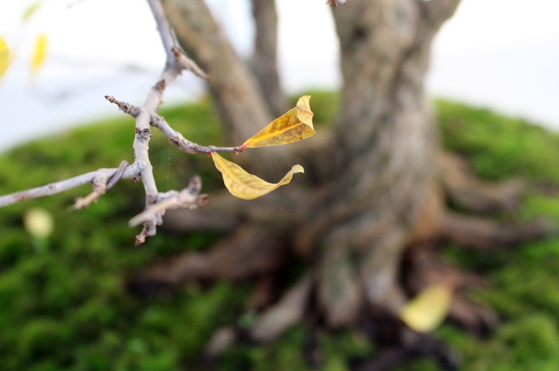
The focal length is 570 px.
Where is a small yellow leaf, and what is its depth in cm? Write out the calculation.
Location: (248, 180)
Endpoints: (217, 169), (303, 172)
Span in the image = √((303 − 217)² + (172 − 169)²) = 86 px
Actual span ≈ 2.0 cm
Distance from the camera = focal length × actual span / span in the image = 570 × 2.0 / 86 = 13.3 cm
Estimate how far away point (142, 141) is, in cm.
12.9
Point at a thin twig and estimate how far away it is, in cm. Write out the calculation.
Location: (172, 132)
Endpoints: (105, 98), (240, 152)
Span in the image = √((240 − 105)² + (152 − 98)²) = 145 px
Actual span ≈ 3.4 cm
Distance from the camera = focal length × actual span / span in the image = 570 × 3.4 / 145 = 13.4 cm
